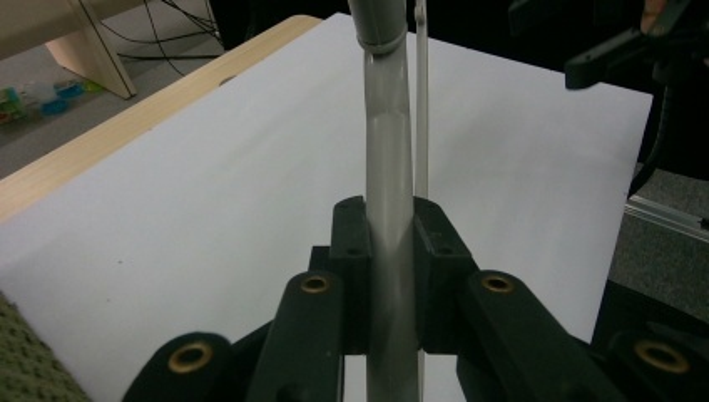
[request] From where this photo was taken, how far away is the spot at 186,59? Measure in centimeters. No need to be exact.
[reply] About 182 cm
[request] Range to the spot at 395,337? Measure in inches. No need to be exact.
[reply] About 3 in
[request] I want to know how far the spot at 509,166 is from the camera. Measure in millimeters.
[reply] About 391 mm
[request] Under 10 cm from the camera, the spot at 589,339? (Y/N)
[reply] N
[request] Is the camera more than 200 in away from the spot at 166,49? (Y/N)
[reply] N
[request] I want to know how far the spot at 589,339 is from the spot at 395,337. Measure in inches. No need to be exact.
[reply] About 10 in
